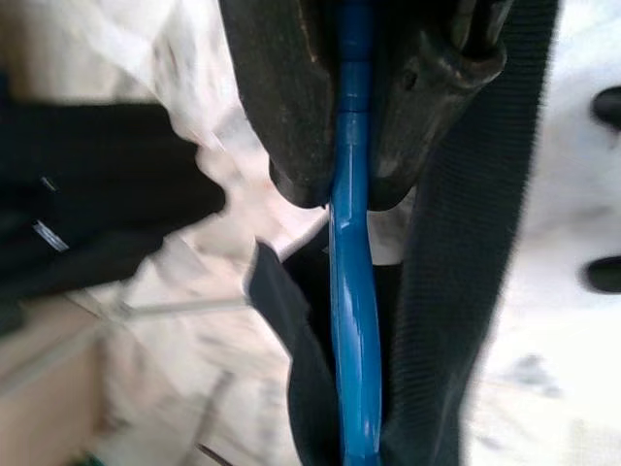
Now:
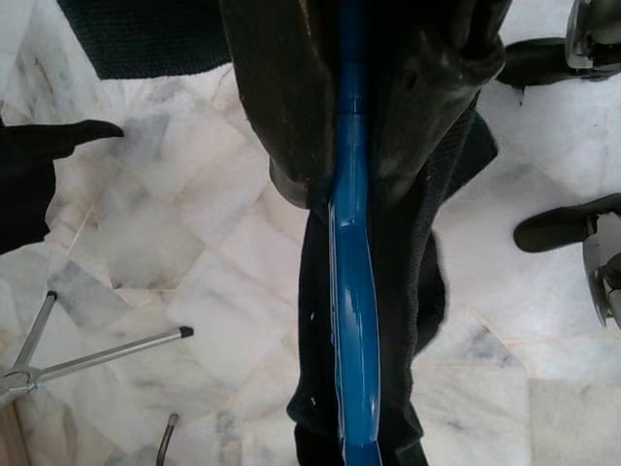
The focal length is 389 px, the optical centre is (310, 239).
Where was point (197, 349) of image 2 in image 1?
[258, 320]
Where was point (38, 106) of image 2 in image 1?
[163, 86]
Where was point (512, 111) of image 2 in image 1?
[600, 153]
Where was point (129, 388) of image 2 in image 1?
[194, 341]
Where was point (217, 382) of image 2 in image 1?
[270, 353]
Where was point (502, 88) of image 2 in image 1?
[594, 130]
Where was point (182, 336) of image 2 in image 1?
[248, 305]
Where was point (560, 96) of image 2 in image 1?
out of view
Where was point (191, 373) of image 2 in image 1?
[249, 339]
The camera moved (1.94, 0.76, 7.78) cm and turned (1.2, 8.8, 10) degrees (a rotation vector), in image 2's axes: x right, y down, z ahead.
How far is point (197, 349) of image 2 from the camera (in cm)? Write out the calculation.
In image 1: (258, 320)
Lens distortion: small
Without the rotation = (258, 320) rotated by (-1.2, -8.8, -10) degrees = (212, 345)
Shift in x = 212 − 197 = 15 px
Pixels from centre = 212 − 310 = -98 px
Depth = (focal length × move right − pixels from centre × move ahead) / shift = (389 × 1.94 − (-98) × 7.78) / 15 = (754.66 − (-762.44)) / 15 = 1517.1 / 15 = 101.1 cm
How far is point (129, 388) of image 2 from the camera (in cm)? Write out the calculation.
In image 1: (194, 341)
Lens distortion: small
Without the rotation = (194, 341) rotated by (-1.2, -8.8, -10) degrees = (147, 381)
Shift in x = 147 − 129 = 18 px
Pixels from centre = 147 − 310 = -163 px
Depth = (focal length × move right − pixels from centre × move ahead) / shift = (389 × 1.94 − (-163) × 7.78) / 18 = (754.66 − (-1268.14)) / 18 = 2022.8 / 18 = 112.4 cm
